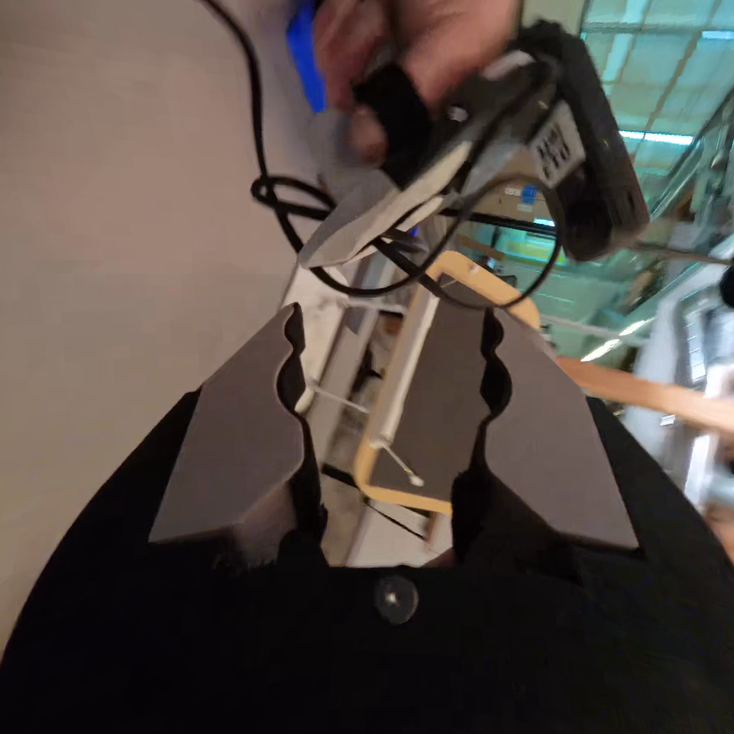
does pixel (326,657) exceed 8 cm in distance from the camera

No.

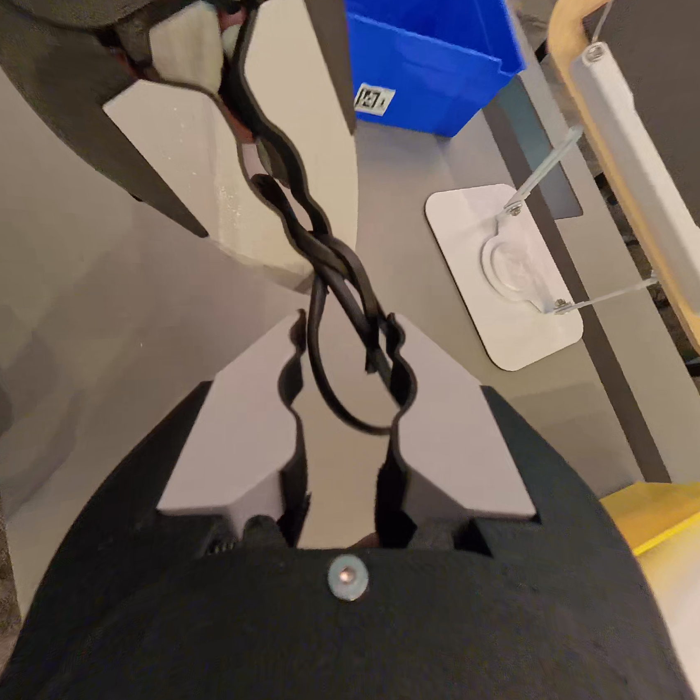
does pixel (643,357) exceed 80 cm in distance from the camera

No.

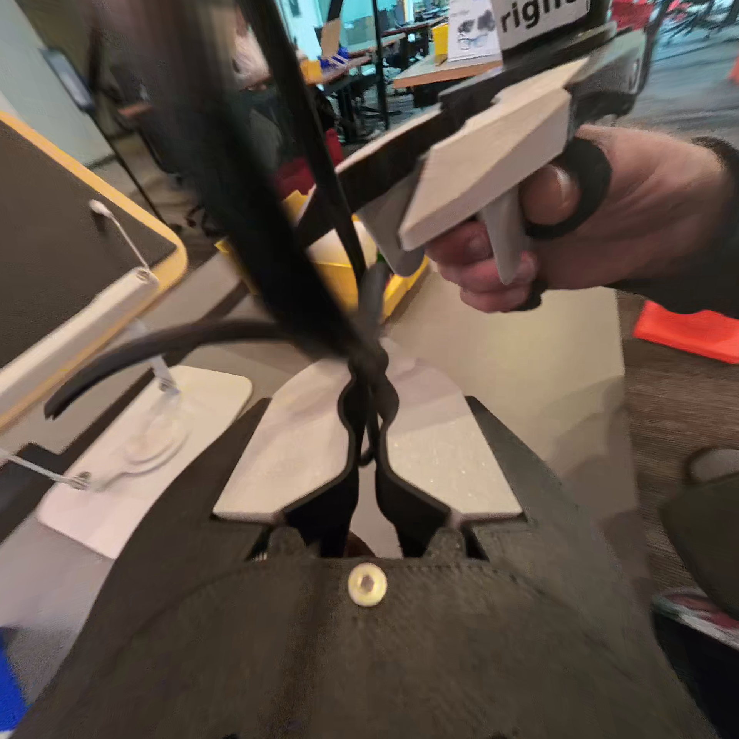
does pixel (724,442) exceed 70 cm in distance from the camera

Yes.

